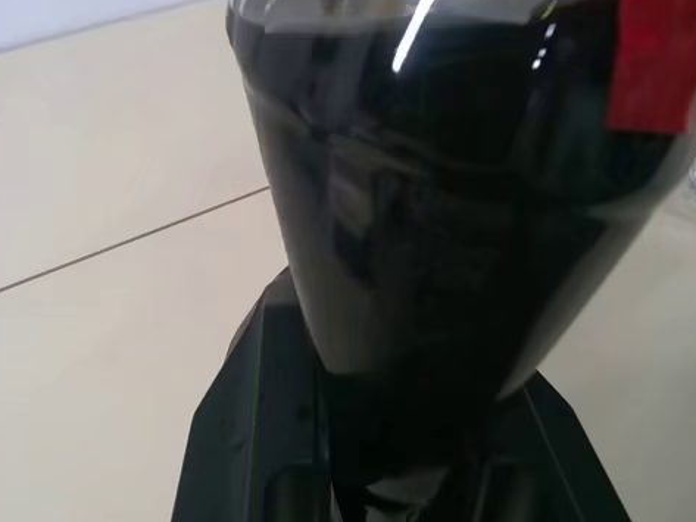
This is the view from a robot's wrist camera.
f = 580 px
between the spot at pixel (247, 341) and the spot at pixel (112, 278) which is further from camera spot at pixel (112, 278)
Please tell me the depth of the spot at pixel (81, 30) as seen from the camera. In millimetres, please. Number only. 538
Give the pixel coordinates of a red label. (665, 8)
